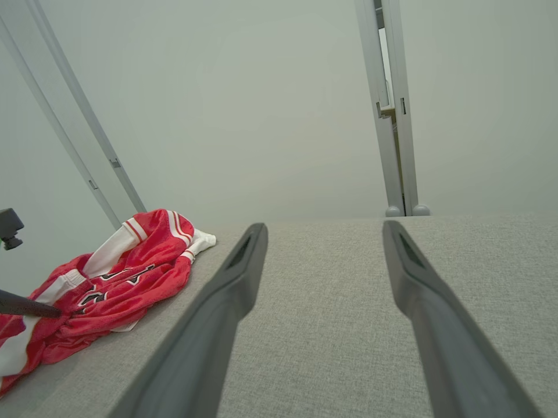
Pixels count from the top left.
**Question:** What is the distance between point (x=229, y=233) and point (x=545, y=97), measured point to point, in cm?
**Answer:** About 65.0 cm.

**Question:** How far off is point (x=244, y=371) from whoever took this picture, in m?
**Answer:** About 0.263 m.

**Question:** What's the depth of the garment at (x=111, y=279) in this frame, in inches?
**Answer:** About 16.6 in.

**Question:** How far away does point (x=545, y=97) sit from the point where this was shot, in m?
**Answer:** About 0.468 m.

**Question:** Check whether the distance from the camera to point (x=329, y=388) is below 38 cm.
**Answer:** Yes.

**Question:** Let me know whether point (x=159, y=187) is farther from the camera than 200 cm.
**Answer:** No.

